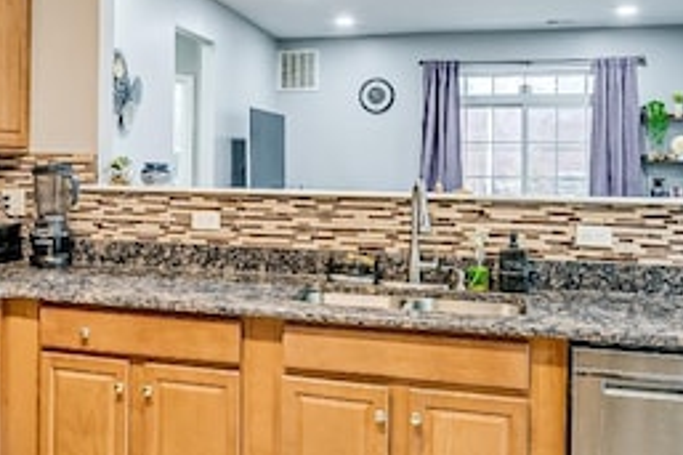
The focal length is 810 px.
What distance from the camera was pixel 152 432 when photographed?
2552 mm

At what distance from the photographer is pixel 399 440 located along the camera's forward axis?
7.88 ft

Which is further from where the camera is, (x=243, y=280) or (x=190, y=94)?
(x=190, y=94)

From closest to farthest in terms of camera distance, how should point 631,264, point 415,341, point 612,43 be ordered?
point 415,341 < point 631,264 < point 612,43

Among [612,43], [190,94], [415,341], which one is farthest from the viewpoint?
[612,43]

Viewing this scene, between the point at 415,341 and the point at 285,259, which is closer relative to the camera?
the point at 415,341

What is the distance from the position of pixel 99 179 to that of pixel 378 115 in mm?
5519

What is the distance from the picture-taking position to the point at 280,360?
2.45 m

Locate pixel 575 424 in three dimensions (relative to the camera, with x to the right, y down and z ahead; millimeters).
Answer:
(607, 509, 2278)

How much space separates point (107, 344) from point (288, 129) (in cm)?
618

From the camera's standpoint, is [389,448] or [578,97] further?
[578,97]

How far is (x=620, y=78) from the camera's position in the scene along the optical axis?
785cm

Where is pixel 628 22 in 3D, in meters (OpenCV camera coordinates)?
(2.63, -1.92, 7.64)

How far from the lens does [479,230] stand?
2.87 meters

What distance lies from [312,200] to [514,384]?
40.2 inches

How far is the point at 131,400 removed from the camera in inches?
101

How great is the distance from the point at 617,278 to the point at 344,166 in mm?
5944

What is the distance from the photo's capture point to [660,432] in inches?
87.8

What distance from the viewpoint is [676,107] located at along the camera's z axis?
25.4 feet

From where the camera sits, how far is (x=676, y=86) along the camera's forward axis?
25.8 ft

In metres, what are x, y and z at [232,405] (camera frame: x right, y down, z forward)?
(-0.34, 0.53, 2.49)

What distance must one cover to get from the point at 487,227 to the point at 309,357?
33.0 inches

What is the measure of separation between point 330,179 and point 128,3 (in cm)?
410
